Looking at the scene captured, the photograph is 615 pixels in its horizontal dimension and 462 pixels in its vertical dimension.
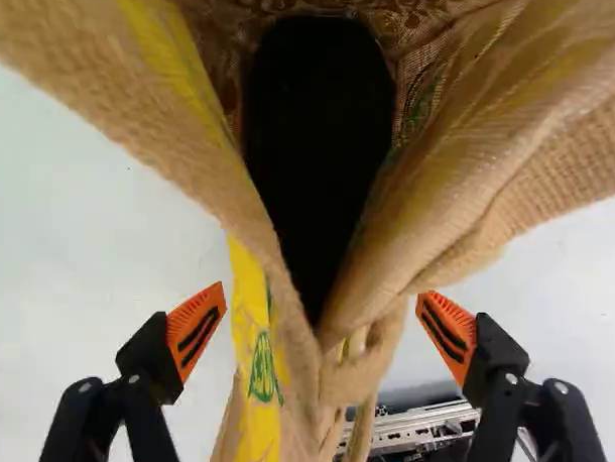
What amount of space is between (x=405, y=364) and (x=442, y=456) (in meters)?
0.150

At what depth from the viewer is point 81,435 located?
0.230 feet

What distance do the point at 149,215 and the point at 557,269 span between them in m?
0.641

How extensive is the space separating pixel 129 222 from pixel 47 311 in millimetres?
254

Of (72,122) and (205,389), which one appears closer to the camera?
(72,122)

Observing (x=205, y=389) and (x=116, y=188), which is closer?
(x=116, y=188)

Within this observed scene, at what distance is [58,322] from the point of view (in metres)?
0.435

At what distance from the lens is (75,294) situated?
414 mm

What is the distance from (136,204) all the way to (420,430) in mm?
593

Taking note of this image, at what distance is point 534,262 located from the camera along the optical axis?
36.4 cm

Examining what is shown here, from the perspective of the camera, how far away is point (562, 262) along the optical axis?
1.188 ft

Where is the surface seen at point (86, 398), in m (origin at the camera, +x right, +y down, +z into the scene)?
(-0.075, 0.057, 0.081)

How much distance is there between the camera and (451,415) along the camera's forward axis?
40.5cm

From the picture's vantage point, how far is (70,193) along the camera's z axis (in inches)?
14.06

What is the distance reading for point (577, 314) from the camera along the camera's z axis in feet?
1.295

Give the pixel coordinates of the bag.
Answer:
[336,351]

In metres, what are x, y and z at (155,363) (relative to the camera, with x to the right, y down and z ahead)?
(-0.059, 0.052, 0.096)
